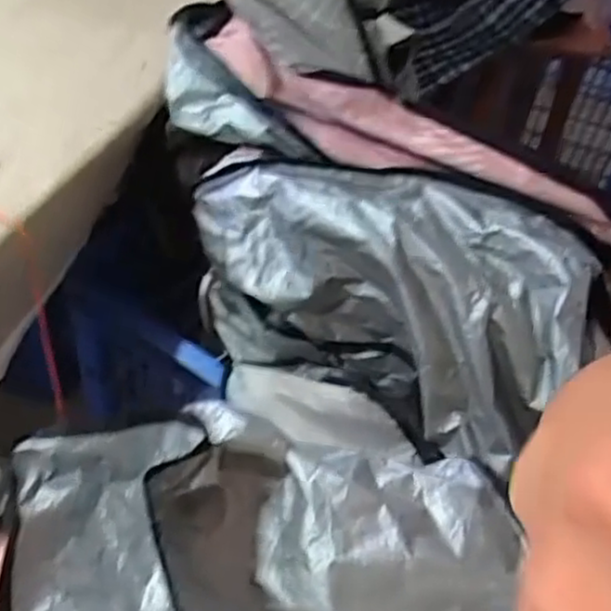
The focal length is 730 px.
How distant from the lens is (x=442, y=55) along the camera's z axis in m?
1.35

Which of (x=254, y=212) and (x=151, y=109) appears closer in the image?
(x=254, y=212)

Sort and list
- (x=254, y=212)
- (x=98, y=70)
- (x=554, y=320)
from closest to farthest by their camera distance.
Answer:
(x=554, y=320)
(x=254, y=212)
(x=98, y=70)

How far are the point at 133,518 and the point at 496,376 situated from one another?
31.2cm

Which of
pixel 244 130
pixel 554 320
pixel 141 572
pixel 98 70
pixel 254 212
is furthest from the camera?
pixel 98 70

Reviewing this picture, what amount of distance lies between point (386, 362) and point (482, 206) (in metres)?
0.16

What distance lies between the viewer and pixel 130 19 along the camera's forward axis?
36.52 inches

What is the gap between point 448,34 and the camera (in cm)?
132.8

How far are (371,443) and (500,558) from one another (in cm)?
20.7

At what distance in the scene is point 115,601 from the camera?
0.40m

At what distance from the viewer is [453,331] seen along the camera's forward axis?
0.60 metres

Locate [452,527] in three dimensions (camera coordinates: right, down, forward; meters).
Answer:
(0.089, 0.136, 0.445)

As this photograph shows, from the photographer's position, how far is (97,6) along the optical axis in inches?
37.97

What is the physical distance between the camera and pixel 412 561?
416 mm

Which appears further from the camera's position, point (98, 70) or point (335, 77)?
point (98, 70)

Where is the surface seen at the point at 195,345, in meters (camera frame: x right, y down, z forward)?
(-0.117, 0.043, 0.761)

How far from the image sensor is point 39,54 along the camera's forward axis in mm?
905

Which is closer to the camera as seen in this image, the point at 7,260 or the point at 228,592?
the point at 228,592

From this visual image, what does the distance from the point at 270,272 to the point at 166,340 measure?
0.620ft

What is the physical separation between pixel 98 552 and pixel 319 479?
0.14 m

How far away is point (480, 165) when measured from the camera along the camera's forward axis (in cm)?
67.4

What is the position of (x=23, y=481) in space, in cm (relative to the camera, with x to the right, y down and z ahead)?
(-16.7, 10.4, 41.6)

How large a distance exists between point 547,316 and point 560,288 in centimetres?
2.3
